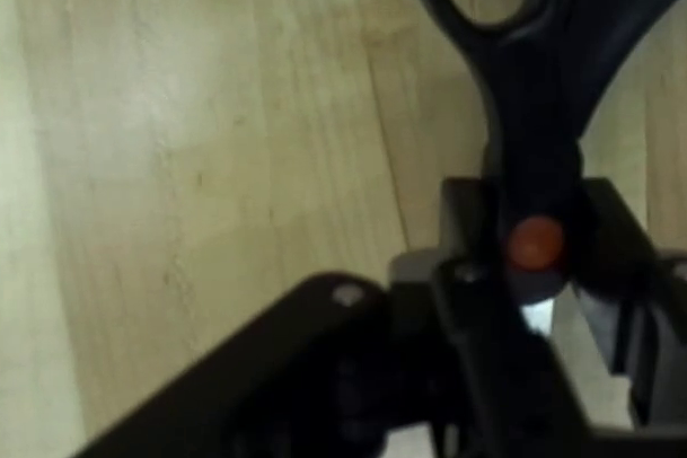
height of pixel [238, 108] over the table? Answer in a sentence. It's 0.0cm up.
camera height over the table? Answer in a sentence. The camera is at 17.7cm.
